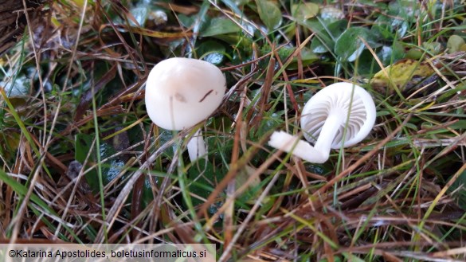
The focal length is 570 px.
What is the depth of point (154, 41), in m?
0.282
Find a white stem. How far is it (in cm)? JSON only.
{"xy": [305, 146], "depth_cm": 22.1}
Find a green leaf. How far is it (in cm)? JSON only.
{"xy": [354, 43], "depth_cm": 26.7}
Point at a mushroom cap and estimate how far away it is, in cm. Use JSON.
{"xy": [183, 92], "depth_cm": 21.0}
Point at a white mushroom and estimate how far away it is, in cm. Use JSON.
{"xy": [330, 123], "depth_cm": 23.6}
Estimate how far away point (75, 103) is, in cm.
26.8
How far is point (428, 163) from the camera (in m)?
0.227
